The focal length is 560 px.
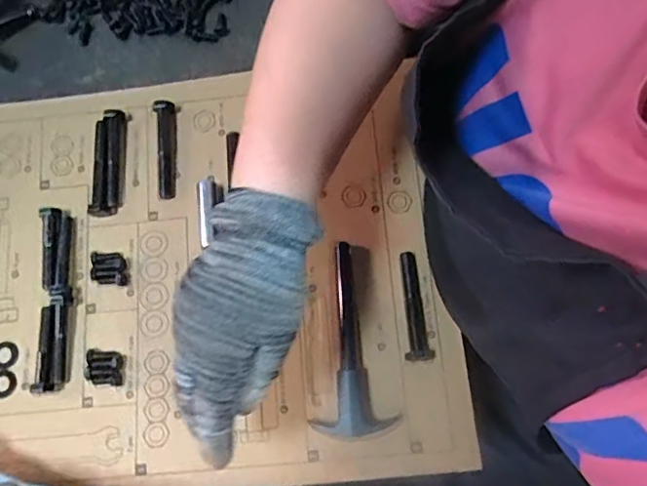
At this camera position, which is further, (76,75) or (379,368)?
(76,75)

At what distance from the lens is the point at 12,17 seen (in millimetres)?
497

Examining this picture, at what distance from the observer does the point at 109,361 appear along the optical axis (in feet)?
1.282

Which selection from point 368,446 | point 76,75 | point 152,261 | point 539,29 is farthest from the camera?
point 76,75

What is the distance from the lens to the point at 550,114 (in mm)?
244

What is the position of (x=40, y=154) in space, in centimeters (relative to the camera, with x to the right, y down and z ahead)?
(-22.2, -6.9, 44.1)

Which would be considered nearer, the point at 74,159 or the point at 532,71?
the point at 532,71

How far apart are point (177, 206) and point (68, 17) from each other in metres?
0.220

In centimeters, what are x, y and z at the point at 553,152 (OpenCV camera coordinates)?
(10.2, -4.0, 24.8)

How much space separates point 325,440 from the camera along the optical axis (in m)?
0.374

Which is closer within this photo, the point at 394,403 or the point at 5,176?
the point at 394,403

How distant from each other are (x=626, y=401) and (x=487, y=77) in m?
0.153

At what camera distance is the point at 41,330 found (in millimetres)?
400

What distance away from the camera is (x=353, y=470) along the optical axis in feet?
1.213

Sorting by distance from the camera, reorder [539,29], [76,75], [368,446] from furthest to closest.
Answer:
[76,75] → [368,446] → [539,29]

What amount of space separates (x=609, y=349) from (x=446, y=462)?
18.1cm

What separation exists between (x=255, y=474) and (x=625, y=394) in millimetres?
244

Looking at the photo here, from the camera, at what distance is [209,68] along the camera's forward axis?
48.5 centimetres

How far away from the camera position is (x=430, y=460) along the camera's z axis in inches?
14.38

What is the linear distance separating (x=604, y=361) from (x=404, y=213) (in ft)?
0.692

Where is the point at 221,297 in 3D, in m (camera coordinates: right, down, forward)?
(-0.050, 0.027, 0.277)

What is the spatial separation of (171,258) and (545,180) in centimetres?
27.0

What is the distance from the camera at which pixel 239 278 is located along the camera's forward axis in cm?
27.9
